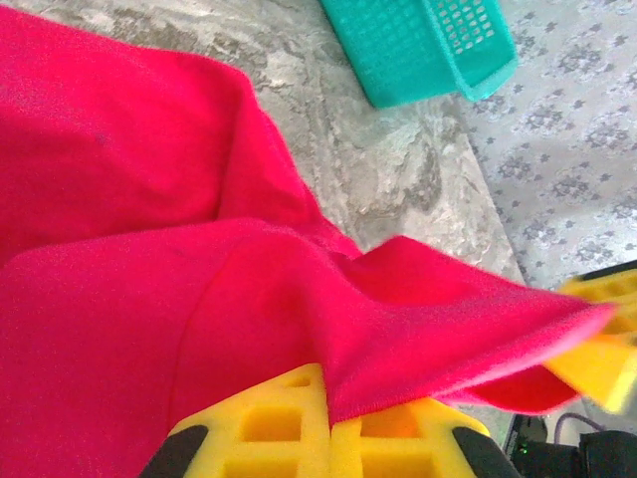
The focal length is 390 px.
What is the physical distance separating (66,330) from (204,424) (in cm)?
10.8

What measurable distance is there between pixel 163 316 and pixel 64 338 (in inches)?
1.39

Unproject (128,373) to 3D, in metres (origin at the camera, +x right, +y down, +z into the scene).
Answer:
(-0.072, 0.050, 0.144)

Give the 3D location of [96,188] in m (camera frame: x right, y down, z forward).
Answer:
(-0.104, -0.023, 0.178)

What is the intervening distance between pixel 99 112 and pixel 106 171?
3.2 cm

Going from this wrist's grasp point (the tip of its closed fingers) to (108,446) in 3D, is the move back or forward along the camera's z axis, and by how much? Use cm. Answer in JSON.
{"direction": "forward", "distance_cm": 4.8}

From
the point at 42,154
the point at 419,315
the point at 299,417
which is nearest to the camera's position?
the point at 299,417

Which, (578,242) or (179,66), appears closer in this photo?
(179,66)

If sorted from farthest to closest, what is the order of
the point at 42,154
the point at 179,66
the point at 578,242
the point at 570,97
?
1. the point at 578,242
2. the point at 570,97
3. the point at 179,66
4. the point at 42,154

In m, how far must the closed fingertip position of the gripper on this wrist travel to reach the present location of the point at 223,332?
0.06

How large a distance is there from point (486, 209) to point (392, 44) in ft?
1.05

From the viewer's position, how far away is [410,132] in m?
0.47

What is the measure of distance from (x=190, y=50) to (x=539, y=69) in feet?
1.71

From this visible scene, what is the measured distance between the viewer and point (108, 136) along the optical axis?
0.18 m

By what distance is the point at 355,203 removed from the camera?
36.1 centimetres

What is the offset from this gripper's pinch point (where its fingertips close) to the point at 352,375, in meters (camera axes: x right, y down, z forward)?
(0.004, -0.008, -0.017)

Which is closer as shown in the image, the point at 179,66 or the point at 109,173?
the point at 109,173

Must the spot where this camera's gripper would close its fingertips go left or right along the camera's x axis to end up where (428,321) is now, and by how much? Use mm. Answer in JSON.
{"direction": "right", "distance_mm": 22}

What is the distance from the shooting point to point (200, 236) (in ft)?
0.56

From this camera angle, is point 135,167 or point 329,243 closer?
point 135,167

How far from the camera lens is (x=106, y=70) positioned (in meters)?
0.20

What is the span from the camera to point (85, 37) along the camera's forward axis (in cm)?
20.1

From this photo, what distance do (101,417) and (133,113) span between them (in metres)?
0.14

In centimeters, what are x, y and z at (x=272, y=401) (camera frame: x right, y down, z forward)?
(-0.9, 3.0, 7.2)

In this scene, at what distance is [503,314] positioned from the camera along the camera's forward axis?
3.38 inches

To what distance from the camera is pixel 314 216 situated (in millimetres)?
258

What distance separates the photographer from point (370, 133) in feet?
1.34
